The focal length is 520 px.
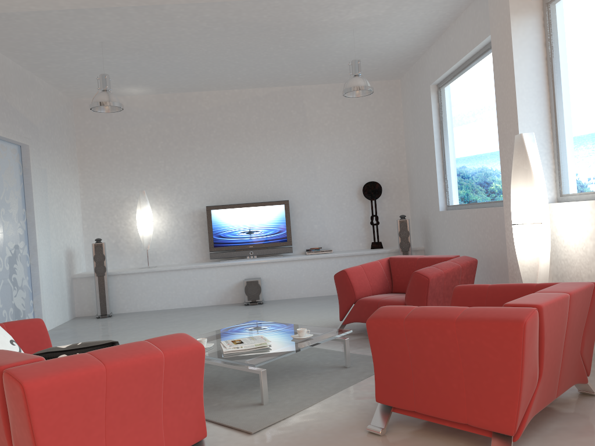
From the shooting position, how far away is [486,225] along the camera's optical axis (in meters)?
5.83

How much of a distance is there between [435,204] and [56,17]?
210 inches

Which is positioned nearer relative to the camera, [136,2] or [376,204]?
[136,2]

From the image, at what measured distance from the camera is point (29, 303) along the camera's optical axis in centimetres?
665

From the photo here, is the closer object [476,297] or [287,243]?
[476,297]

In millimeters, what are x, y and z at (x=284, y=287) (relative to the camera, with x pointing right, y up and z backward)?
(-206, -1021, -8121)

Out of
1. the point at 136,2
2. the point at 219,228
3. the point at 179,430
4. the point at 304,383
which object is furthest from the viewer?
the point at 219,228

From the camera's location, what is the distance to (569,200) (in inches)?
172

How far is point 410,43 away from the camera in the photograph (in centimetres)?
700

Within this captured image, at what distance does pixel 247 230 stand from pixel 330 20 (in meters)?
3.71

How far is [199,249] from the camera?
863 cm

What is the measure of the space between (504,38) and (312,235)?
15.7ft

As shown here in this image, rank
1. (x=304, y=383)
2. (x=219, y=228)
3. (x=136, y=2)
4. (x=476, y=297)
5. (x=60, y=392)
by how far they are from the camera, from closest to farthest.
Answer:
1. (x=60, y=392)
2. (x=476, y=297)
3. (x=304, y=383)
4. (x=136, y=2)
5. (x=219, y=228)

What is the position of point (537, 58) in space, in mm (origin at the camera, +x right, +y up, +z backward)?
(2119, 1451, -4556)

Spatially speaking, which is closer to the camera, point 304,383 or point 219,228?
point 304,383

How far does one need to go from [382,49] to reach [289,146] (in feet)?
7.64

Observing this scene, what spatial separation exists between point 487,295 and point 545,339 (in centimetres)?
91

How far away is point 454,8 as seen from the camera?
19.3ft

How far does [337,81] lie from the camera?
28.4 ft

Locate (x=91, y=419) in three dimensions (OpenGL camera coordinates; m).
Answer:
(-0.86, -0.82, -2.14)

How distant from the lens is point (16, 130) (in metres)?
6.45

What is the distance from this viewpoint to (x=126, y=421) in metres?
2.29

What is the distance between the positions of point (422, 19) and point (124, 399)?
5518 millimetres
